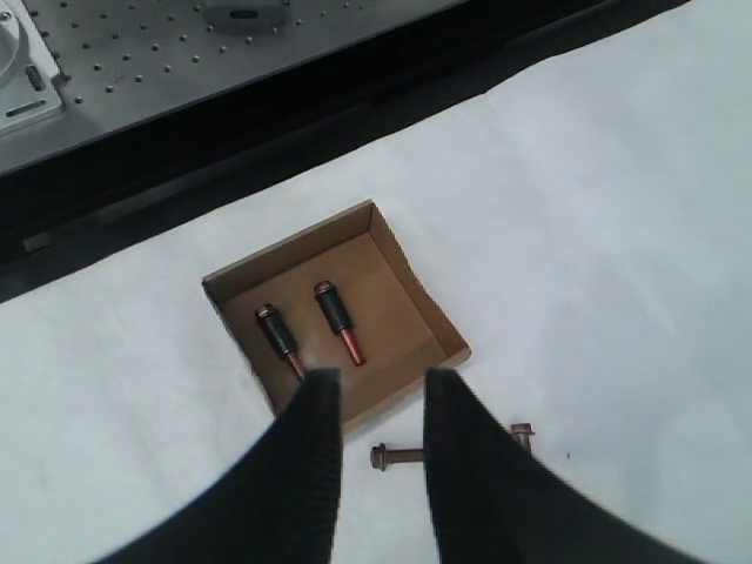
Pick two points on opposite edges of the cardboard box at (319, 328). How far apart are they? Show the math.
True size ≈ 14.5 cm
Edge pixels: (251, 367), (414, 275)
Size in the image = √((414 − 251)² + (367 − 275)²) = 187 px
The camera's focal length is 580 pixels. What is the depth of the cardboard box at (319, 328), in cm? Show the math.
Depth = focal length × true size ÷ size in the image = 580 × 14.5 ÷ 187 = 45.0 cm
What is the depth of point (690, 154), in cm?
57.7
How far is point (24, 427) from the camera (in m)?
0.41
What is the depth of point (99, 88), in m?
0.46
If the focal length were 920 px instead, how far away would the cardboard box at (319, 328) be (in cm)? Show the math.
Depth = focal length × true size ÷ size in the image = 920 × 14.5 ÷ 187 = 71.3 cm
